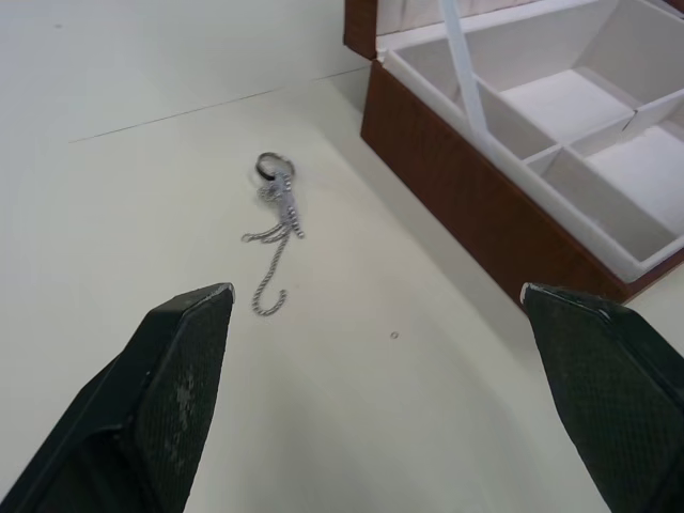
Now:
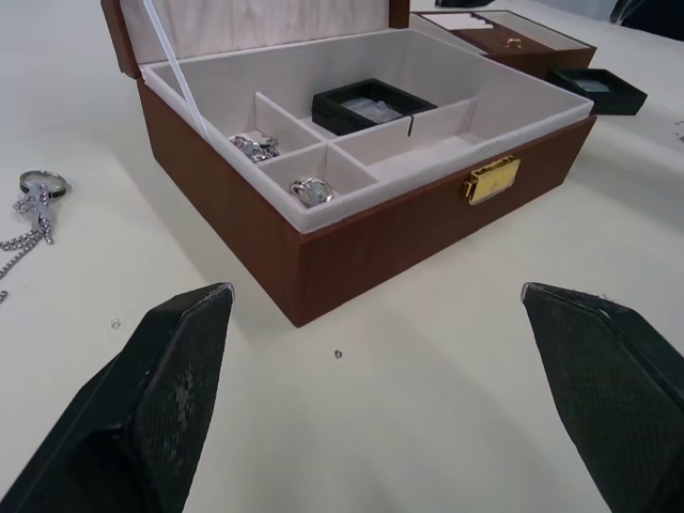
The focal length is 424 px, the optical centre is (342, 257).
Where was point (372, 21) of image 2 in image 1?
out of view
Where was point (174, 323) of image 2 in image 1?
on the gripper
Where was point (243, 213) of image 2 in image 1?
[529, 238]
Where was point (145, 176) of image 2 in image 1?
[361, 160]
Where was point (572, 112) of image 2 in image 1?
out of view
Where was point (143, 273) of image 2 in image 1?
[401, 277]
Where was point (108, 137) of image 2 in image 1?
[306, 107]
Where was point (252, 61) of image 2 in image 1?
[476, 38]
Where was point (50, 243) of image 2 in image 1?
[302, 236]
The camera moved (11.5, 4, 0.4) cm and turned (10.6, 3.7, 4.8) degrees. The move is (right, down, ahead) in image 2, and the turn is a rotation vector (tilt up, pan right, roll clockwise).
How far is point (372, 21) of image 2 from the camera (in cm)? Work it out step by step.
In image 1: out of view, so can't triangulate
Estimated depth: about 35.3 cm
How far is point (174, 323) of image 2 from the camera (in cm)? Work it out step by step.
In image 1: it moves with the camera, so can't triangulate
Estimated depth: about 7.2 cm
